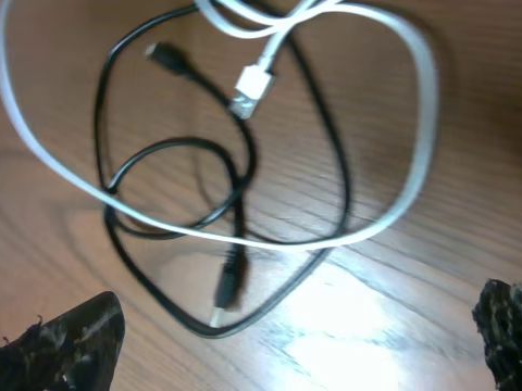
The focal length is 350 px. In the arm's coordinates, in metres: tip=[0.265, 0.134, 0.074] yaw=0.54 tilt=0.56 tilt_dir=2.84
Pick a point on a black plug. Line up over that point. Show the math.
Black plug: at (164, 53)
Where the gripper would land: (358, 261)
Error right in the image ≈ -0.113 m
Error up in the image ≈ 0.115 m
Image right, in the arm's axes = (cos(yaw), sin(yaw)) = (cos(0.54), sin(0.54)) = (0.858, 0.514)
Image up, in the arm's axes = (-sin(yaw), cos(yaw)) = (-0.514, 0.858)
Move = error right × image right + error up × image up = -0.113 × (0.858, 0.514) + 0.115 × (-0.514, 0.858) = (-0.156, 0.041) m
New position = tip + move = (0.265, 0.134) + (-0.156, 0.041) = (0.109, 0.175) m
Length of the move = √((-0.156)² + 0.041²) = 0.161 m
Lined up before moving (within 0.02 m)? 0.161 ≥ 0.02, so no
